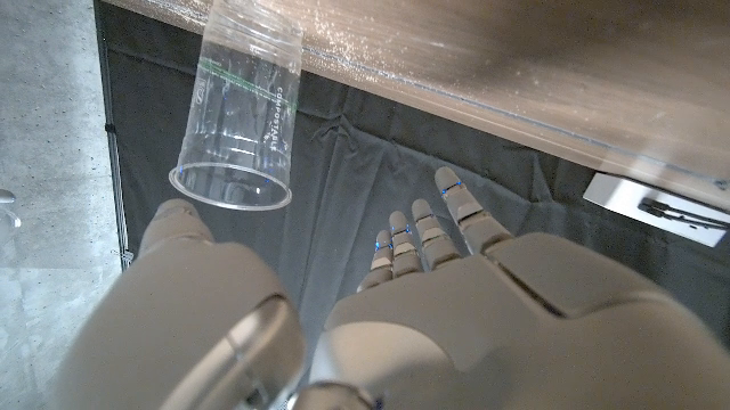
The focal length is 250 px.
In camera coordinates, the spot at (637, 169) has a depth of 27.6 centimeters.
Seen from the camera, of the spot at (483, 120) and the spot at (87, 178) the further one is the spot at (87, 178).
In this image, the depth of the spot at (294, 87) is roughly 19.3 centimeters.
